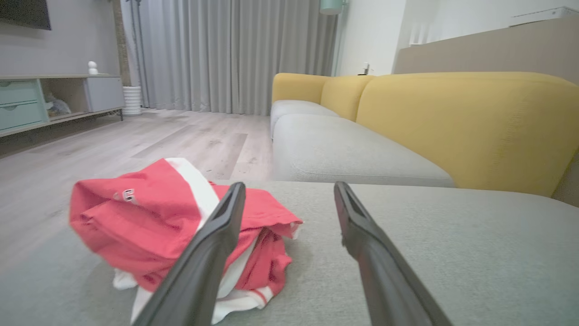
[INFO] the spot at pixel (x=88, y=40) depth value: 2.24 m.
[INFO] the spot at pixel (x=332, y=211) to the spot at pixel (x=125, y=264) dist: 0.27 m.
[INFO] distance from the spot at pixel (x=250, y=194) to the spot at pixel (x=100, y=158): 1.71 m.
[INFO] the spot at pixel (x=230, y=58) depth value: 3.28 m.
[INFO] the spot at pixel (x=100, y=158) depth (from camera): 1.45 m.
